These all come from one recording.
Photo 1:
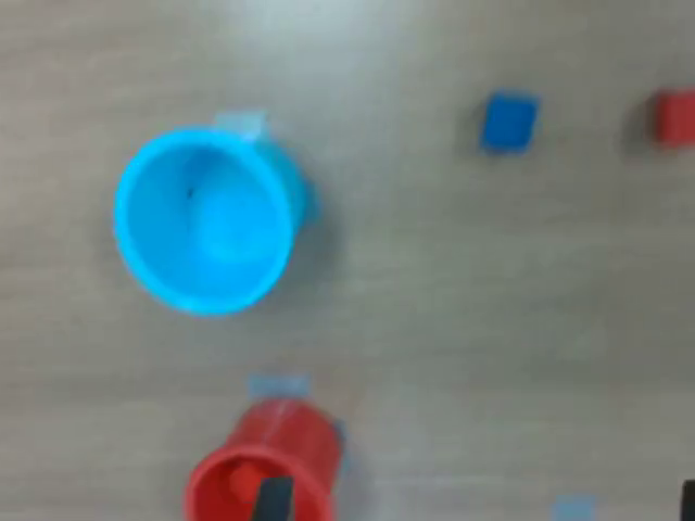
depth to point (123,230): 14.4 inches
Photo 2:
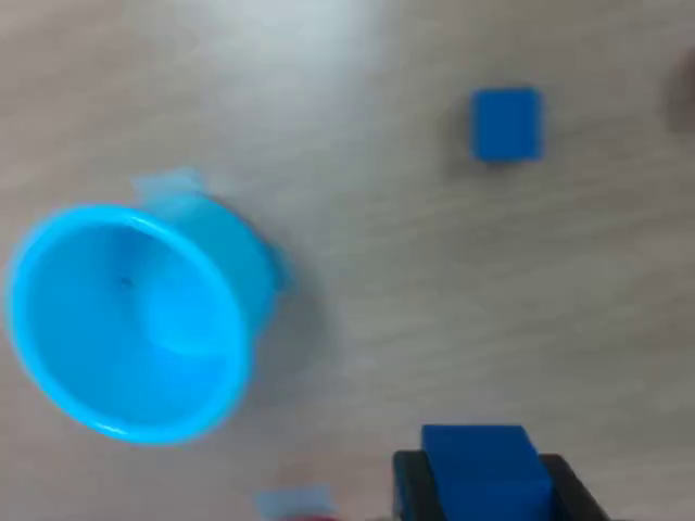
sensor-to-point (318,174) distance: 12.1 inches
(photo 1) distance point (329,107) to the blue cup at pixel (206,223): 4.3 inches
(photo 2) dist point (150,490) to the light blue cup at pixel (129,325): 4.2 inches
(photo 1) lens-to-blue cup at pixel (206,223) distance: 16.9 inches
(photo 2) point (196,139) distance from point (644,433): 10.0 inches
